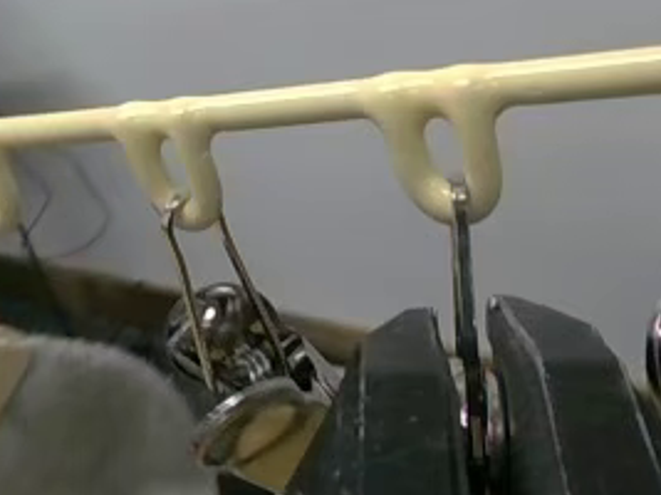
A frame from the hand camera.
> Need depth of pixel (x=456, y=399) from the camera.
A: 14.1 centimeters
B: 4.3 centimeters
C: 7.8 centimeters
C: 7.8 centimeters
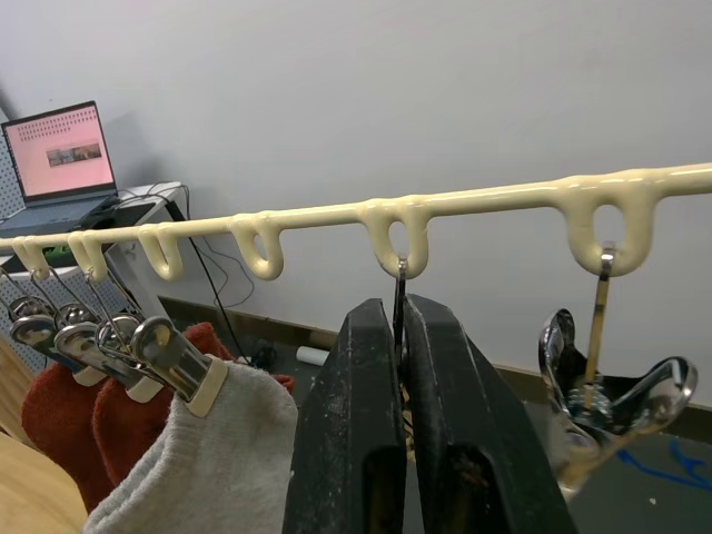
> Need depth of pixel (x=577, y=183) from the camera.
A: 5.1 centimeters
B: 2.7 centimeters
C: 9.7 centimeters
C: 9.7 centimeters
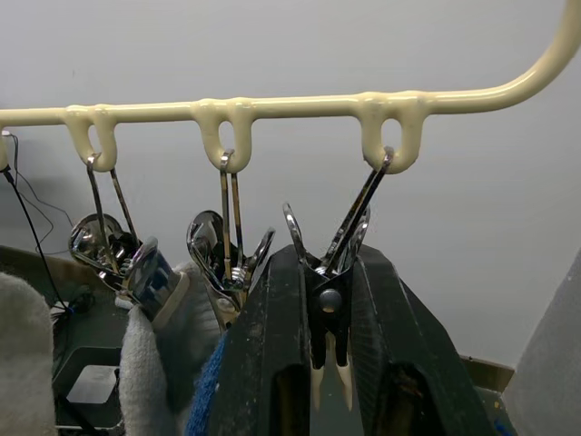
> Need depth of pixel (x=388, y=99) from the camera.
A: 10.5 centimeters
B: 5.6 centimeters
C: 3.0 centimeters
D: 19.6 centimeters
A: 10.5 centimeters
